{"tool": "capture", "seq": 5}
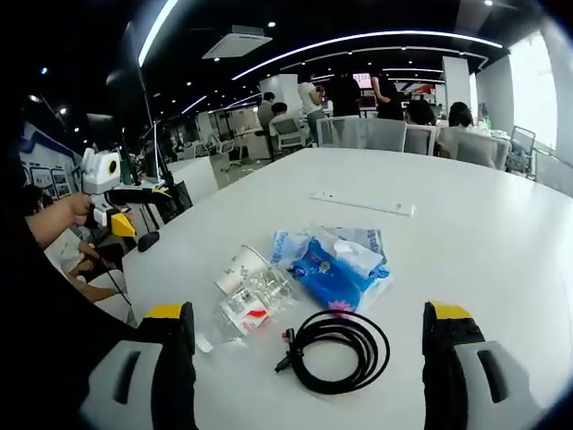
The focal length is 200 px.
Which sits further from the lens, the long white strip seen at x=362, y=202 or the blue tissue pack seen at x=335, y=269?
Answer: The long white strip
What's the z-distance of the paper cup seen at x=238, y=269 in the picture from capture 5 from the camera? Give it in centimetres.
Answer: 29.9 cm
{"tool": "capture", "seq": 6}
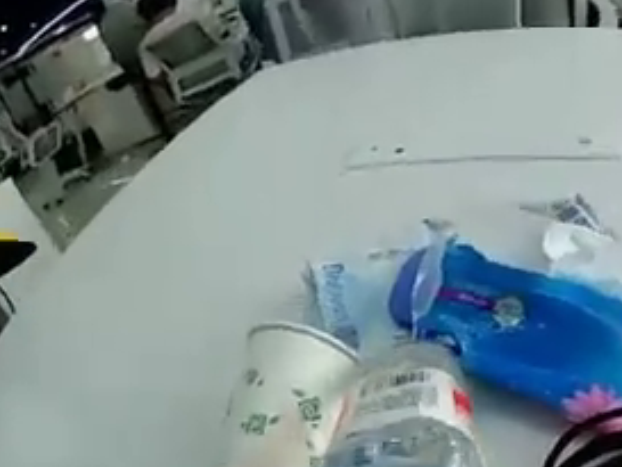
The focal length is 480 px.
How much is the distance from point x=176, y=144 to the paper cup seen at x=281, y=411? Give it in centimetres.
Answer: 79.6 cm
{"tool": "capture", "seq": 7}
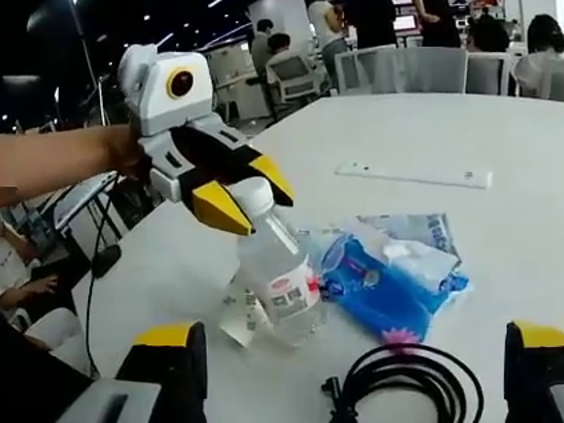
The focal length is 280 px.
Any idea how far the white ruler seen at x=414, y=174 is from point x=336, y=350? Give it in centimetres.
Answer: 36.1 cm
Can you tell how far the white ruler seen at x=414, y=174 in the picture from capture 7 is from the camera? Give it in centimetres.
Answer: 48.1 cm
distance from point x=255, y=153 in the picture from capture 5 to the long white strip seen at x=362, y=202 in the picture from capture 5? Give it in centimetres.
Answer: 451.0 cm
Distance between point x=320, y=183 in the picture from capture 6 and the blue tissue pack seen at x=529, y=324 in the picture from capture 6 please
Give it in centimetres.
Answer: 33.9 cm
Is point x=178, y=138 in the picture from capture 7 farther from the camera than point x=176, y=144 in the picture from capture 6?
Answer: No
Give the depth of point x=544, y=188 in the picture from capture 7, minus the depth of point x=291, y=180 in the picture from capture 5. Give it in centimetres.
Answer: -46.2 cm
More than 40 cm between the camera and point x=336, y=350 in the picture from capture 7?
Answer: No
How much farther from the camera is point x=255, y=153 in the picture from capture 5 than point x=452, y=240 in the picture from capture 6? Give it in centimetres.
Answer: 436.8 cm
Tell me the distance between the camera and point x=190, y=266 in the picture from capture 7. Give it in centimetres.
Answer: 48.0 cm
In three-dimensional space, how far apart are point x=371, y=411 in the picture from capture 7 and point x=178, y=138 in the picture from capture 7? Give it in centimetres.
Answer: 29.9 cm
